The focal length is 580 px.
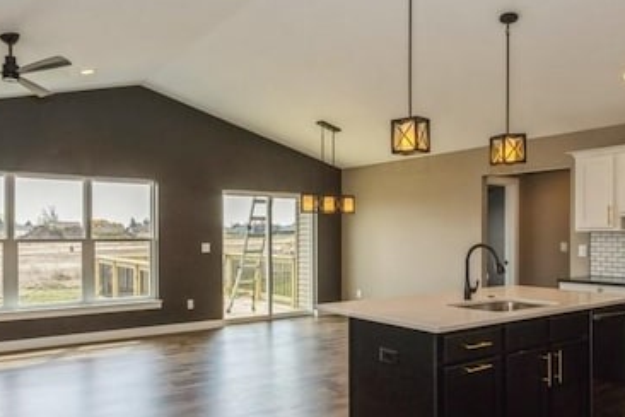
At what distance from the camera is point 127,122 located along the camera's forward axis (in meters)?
7.33

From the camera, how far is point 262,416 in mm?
4247

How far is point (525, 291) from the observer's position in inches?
179

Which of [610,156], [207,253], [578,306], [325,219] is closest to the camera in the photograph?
[578,306]

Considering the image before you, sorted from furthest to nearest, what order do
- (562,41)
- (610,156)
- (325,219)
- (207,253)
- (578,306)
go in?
(325,219), (207,253), (610,156), (562,41), (578,306)

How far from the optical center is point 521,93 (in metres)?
5.94

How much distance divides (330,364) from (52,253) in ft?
11.8

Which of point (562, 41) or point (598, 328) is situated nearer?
point (598, 328)

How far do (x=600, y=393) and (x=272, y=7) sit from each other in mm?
3845

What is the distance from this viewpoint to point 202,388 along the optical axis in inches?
194

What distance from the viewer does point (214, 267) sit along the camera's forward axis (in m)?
8.15

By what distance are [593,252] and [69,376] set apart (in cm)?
548

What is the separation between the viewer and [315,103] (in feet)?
23.6

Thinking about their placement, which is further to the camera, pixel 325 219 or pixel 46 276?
pixel 325 219

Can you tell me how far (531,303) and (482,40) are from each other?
7.62 ft

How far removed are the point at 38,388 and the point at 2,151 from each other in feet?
9.66

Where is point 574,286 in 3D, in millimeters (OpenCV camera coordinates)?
(2479, 757, 5802)

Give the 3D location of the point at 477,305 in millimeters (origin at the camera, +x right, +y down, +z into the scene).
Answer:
(1041, 625, 3811)

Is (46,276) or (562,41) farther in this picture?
(46,276)

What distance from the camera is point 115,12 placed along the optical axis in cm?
407

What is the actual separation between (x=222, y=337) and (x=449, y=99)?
3.97 metres

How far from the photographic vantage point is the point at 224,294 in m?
8.38

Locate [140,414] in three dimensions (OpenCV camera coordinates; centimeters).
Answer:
(-130, 156, 417)
